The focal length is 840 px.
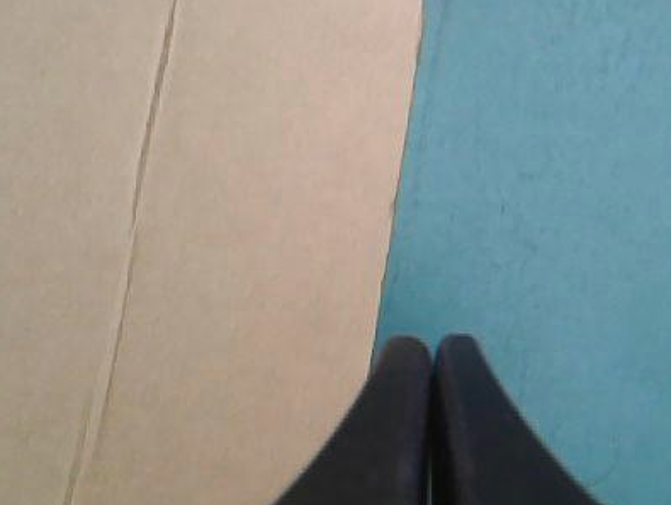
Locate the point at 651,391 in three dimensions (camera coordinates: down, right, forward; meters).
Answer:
(0.056, 0.126, 0.331)

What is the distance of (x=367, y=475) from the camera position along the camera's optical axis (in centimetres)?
8.5

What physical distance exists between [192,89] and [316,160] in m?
0.058

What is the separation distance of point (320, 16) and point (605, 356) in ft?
0.596

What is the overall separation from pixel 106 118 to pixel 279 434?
14.3 cm

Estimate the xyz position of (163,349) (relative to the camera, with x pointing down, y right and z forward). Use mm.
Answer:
(37, -65, 337)

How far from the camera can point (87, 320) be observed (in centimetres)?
33.8

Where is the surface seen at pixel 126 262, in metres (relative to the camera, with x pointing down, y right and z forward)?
(0.003, -0.081, 0.340)

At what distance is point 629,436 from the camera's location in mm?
330

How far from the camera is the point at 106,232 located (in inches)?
13.43

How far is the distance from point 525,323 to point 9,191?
21.0 cm

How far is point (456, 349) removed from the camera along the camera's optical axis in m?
0.115

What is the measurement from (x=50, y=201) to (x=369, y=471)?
11.19 inches

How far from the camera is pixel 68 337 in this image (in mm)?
338

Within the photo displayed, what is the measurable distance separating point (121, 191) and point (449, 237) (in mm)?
132

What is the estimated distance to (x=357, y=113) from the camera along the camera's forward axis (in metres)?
0.343

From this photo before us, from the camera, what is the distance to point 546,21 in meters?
0.344

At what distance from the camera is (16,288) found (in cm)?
34.0
